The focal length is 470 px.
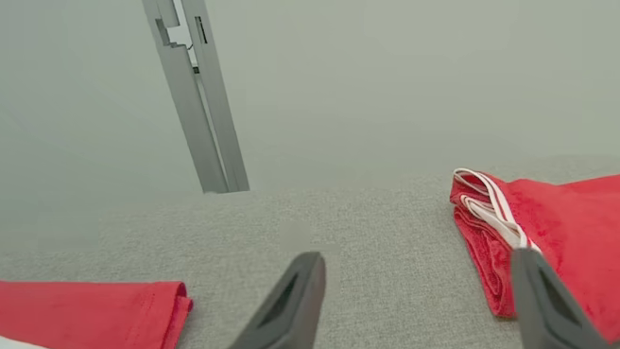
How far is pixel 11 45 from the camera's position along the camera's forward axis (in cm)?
74.1

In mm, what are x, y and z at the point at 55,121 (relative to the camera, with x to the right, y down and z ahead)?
(-372, -75, 780)

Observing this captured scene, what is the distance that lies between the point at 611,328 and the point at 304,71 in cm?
58.6

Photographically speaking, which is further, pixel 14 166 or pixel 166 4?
pixel 14 166

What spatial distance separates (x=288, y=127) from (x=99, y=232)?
0.380 metres

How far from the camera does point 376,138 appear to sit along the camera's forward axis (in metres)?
0.756

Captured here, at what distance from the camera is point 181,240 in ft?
1.287

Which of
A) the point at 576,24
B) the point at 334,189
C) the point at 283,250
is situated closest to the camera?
the point at 283,250

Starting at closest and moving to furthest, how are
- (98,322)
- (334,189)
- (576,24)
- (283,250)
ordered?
1. (98,322)
2. (283,250)
3. (334,189)
4. (576,24)

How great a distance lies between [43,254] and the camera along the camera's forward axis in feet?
1.326

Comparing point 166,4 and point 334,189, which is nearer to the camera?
point 334,189

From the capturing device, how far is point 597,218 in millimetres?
287

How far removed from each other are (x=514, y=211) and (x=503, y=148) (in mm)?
473

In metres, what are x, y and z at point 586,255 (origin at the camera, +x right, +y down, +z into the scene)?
(0.160, 0.046, 0.246)

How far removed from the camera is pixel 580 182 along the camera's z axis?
366 mm

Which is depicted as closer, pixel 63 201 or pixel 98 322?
pixel 98 322

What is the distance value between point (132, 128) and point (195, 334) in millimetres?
556

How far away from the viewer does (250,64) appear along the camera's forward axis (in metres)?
0.727

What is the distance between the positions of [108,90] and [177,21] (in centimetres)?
14.8

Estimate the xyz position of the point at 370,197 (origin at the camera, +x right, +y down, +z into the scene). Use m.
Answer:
(0.054, 0.020, 0.416)

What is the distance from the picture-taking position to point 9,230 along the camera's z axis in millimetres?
467

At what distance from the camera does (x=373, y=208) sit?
397 millimetres

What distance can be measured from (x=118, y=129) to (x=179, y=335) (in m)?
0.574
